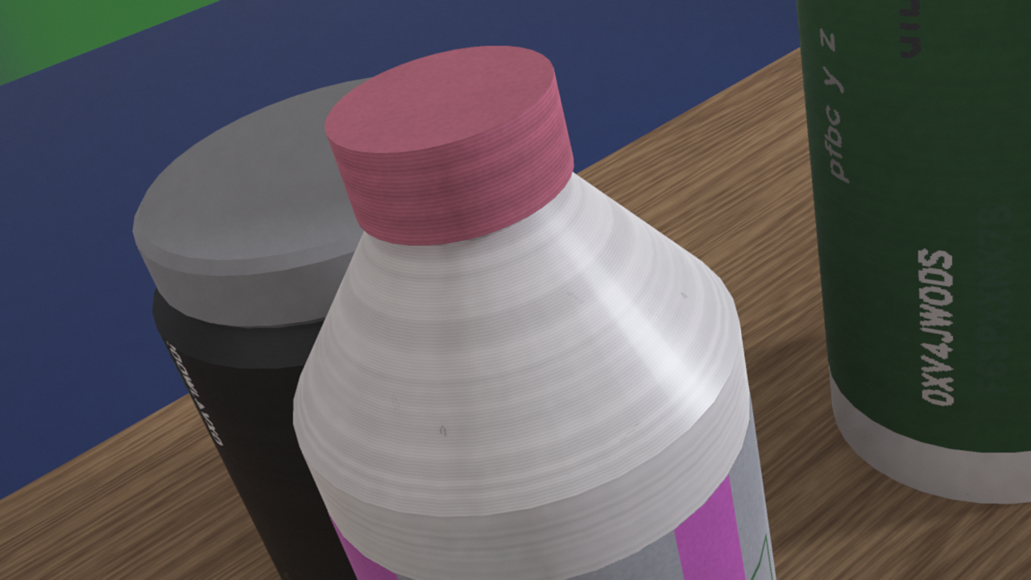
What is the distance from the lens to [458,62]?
0.486ft

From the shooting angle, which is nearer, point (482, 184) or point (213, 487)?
point (482, 184)

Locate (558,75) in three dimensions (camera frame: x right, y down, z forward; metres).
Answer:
(0.119, -0.592, 3.042)

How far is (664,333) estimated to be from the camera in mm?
143

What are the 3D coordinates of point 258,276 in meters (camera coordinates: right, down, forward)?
(-0.044, -0.002, 0.190)

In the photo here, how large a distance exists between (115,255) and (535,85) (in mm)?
2777

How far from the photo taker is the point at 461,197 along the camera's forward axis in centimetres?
13.2

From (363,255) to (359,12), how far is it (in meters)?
3.93

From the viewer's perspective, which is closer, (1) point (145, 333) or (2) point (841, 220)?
(2) point (841, 220)

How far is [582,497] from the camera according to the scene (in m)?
0.14

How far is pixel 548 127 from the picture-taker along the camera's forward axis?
0.14 metres

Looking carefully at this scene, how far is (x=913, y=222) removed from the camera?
0.21m

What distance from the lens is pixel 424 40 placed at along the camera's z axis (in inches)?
138.49

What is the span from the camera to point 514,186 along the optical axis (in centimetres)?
13.3

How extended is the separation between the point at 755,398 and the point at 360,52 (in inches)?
134.58

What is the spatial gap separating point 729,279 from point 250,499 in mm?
161

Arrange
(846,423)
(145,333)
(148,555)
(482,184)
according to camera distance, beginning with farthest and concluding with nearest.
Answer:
(145,333) > (148,555) > (846,423) > (482,184)
